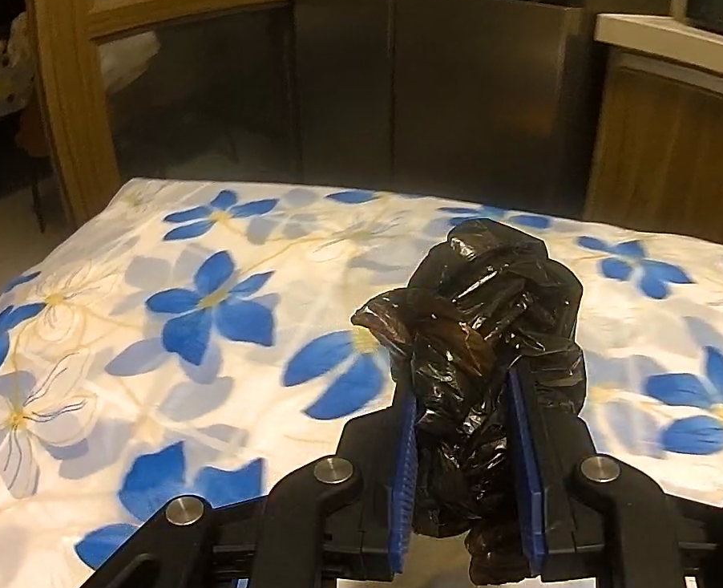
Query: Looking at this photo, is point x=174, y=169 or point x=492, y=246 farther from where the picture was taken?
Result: point x=174, y=169
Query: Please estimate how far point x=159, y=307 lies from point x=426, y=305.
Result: approximately 249 millimetres
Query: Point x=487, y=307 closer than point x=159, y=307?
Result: yep
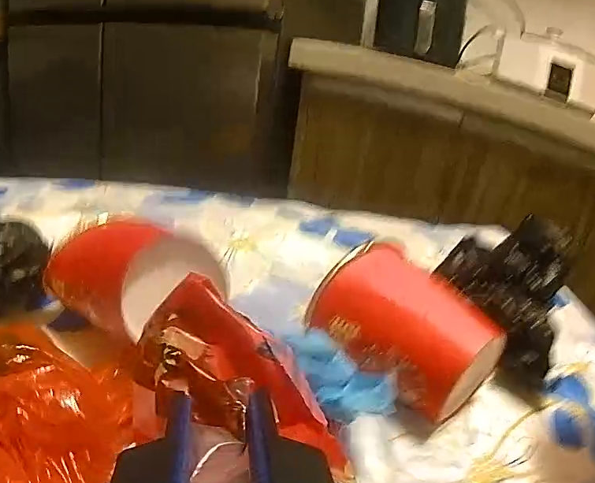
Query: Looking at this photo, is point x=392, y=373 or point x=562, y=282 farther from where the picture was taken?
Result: point x=562, y=282
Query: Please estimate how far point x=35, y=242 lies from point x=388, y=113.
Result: approximately 760 millimetres
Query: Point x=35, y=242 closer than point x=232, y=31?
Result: yep
